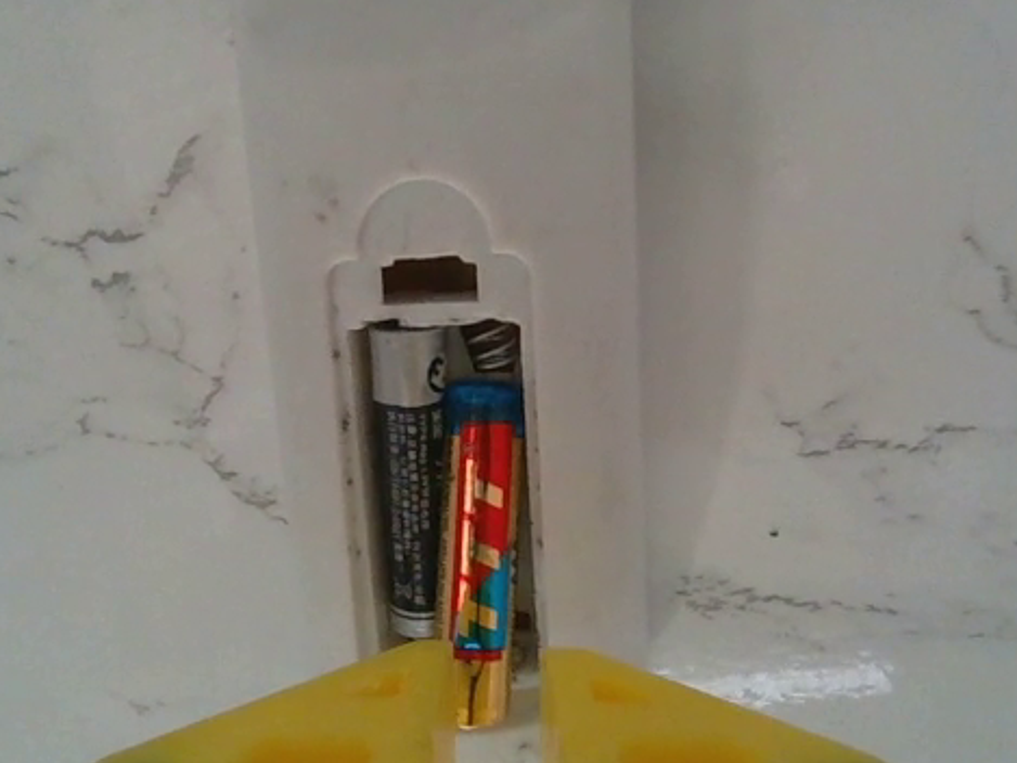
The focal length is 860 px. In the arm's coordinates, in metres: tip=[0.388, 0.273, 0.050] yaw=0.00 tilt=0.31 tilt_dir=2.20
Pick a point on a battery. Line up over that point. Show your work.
Battery: at (404, 356)
Where the gripper would land: (522, 624)
Gap right in the image ≈ -0.015 m
Gap up in the image ≈ 0.033 m
Image right, in the arm's axes = (cos(yaw), sin(yaw)) = (cos(0.00), sin(0.00)) = (1.000, 0.000)
Image up, in the arm's axes = (-sin(yaw), cos(yaw)) = (0.000, 1.000)
Move = gap right * image right + gap up * image up = -0.015 * (1.000, 0.000) + 0.033 * (0.000, 1.000) = (-0.015, 0.033) m
Goal = tip + move = (0.388, 0.273) + (-0.015, 0.033) = (0.373, 0.306) m
Length of the move = sqrt((-0.015)^2 + 0.033^2) = 0.036 m
Already lined up (within 0.02 m)? 0.036 >= 0.02, so no
